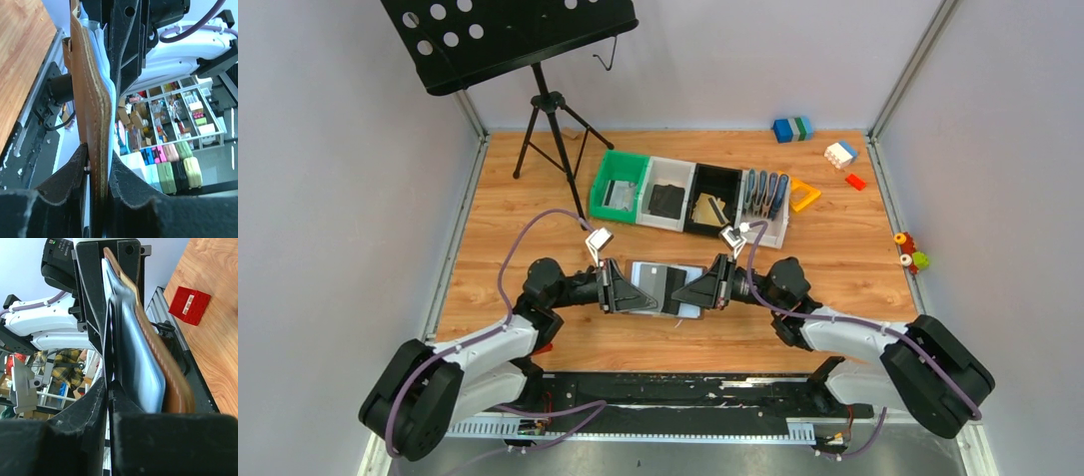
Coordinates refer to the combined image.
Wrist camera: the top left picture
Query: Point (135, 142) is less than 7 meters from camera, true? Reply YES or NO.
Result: YES
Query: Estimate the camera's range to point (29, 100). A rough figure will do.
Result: 43 centimeters
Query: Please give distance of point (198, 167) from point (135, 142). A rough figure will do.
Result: 117 centimeters
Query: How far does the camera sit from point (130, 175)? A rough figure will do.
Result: 9 centimeters
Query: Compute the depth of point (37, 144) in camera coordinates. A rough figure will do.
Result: 41 centimeters
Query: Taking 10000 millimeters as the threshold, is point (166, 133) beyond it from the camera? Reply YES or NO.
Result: NO
